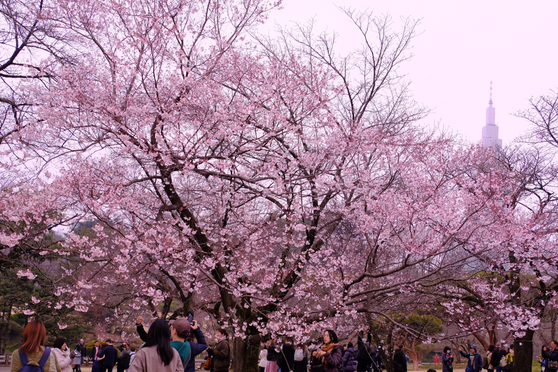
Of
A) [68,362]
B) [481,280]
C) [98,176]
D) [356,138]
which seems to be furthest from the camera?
[481,280]

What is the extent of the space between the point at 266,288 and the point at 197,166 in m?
3.50

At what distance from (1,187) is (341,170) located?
9066mm

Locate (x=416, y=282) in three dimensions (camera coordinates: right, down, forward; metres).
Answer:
(3.38, 2.38, 10.93)

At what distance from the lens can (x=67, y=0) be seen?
8.57 m

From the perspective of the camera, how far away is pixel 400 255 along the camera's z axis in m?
13.1

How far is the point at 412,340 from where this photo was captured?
22.6 metres

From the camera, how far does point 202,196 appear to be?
10.9 metres

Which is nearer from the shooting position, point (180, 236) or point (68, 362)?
point (68, 362)

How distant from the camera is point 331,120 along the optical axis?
1032cm

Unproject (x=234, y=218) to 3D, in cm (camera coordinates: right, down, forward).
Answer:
(-107, 79, 1073)

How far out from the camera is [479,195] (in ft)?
37.1

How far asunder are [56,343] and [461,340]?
1894 centimetres

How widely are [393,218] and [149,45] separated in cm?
626

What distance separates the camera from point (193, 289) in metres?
9.71

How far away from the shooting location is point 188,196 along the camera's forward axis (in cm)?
1118

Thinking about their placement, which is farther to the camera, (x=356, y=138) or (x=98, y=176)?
(x=356, y=138)

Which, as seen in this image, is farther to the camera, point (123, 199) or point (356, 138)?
point (356, 138)

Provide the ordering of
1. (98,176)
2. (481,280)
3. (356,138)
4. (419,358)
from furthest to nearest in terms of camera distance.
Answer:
(419,358), (481,280), (356,138), (98,176)

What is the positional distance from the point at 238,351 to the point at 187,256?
3.23m

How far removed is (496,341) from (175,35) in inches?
618

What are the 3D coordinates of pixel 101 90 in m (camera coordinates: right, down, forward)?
(-3.28, -1.77, 8.24)

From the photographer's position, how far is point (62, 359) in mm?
6906
